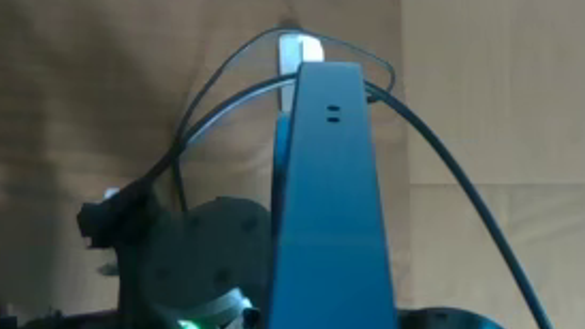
[request] Find the distance between the spot at 116,90 and the camera. Report lengths in cm.
[reply] 49.6 centimetres.
[request] I want to know how far the spot at 443,73 is from the camera. Report lengths in cm.
[reply] 108.2 centimetres.
[request] Work out how far the spot at 22,60 is from the camera's viewpoint. Report lengths in cm.
[reply] 42.0 centimetres.
[request] Can you see whether the spot at 385,24 or the spot at 276,105 is farther from the camera?
[reply] The spot at 385,24.
[request] Estimate how far from the lens the spot at 449,95 is. Report lengths in cm.
[reply] 108.0 centimetres.
[request] Determine the distance from the spot at 425,82 to the spot at 116,90. Report lengths in cm.
[reply] 69.4 centimetres.
[request] From where this photo was taken, how far away is the spot at 425,82? Report lengths in cm.
[reply] 109.7 centimetres.
